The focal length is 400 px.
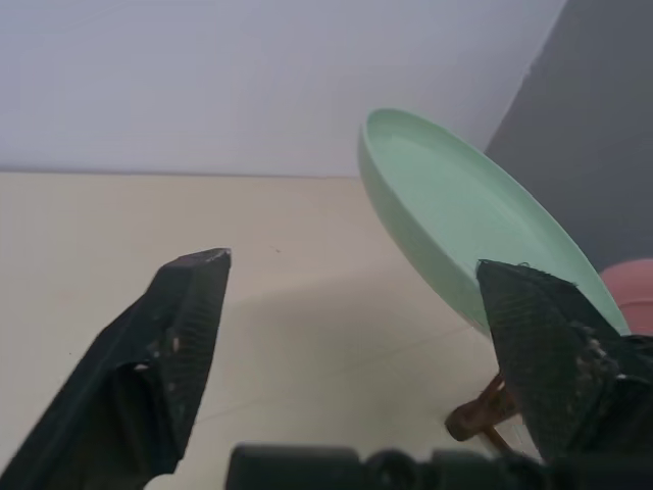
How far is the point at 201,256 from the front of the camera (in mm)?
90

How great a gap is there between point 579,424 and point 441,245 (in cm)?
9.9

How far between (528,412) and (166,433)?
6.7cm

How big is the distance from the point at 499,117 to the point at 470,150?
578 millimetres

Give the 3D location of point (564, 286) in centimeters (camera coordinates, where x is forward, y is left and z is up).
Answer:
(7.7, -4.6, -0.8)

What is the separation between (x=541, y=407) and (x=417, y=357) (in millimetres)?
350

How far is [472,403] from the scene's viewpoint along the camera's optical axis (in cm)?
35.3

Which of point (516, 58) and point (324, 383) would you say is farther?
point (516, 58)

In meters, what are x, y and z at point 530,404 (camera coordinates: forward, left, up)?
(0.077, -0.040, -0.031)

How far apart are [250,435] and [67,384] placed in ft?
0.880

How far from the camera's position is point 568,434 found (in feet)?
0.218

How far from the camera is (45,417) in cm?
5.6

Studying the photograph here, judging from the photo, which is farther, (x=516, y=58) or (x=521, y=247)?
(x=516, y=58)

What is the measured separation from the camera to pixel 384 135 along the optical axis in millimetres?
273

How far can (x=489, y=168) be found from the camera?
1.062ft

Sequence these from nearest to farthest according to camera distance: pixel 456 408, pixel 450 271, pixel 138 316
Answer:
pixel 138 316 → pixel 450 271 → pixel 456 408

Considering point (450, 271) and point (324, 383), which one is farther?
point (324, 383)

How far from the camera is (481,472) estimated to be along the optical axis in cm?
5.3

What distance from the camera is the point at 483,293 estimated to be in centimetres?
10.1

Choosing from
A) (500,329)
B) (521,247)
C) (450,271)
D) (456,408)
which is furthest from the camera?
(456,408)

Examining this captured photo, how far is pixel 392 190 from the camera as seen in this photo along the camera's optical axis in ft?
0.574

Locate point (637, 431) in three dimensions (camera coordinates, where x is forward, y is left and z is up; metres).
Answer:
(0.060, -0.047, -0.028)
